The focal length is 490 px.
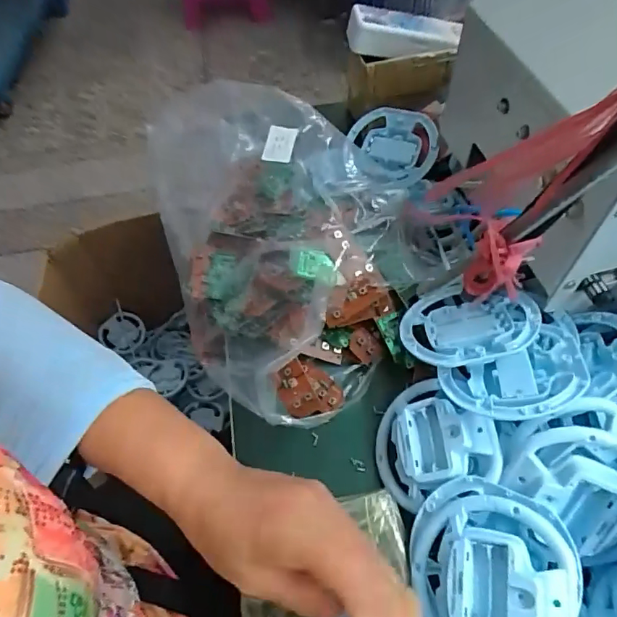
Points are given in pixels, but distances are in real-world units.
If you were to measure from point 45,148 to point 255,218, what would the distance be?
1612mm

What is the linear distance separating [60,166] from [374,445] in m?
1.74

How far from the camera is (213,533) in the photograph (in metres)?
0.27

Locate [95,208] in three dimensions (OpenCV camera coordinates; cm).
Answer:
(-69.7, -32.6, 162.0)

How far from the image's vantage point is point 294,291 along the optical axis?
1.476 feet

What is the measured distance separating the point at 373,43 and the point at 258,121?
0.15 meters

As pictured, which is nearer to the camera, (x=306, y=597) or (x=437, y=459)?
(x=306, y=597)

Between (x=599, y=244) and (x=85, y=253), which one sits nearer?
(x=599, y=244)

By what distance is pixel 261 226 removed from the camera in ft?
1.64

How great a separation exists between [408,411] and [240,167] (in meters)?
0.31

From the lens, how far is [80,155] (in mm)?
1756

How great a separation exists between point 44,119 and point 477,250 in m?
1.99

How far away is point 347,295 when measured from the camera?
1.433 feet

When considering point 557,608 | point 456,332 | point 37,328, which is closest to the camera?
point 557,608

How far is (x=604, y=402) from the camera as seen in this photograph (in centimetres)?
33.4

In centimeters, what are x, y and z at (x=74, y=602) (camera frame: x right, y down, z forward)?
(-10.3, 13.0, 21.8)

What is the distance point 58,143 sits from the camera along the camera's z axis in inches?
69.72

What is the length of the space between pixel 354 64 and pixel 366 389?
0.39m

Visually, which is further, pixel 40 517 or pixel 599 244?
pixel 599 244

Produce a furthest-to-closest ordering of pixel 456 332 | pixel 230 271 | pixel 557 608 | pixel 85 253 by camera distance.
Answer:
1. pixel 85 253
2. pixel 230 271
3. pixel 456 332
4. pixel 557 608

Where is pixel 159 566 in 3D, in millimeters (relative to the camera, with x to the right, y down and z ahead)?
(-127, 221, 423)

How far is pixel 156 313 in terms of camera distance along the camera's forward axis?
3.469ft

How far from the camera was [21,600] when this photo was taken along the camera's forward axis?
0.20 m
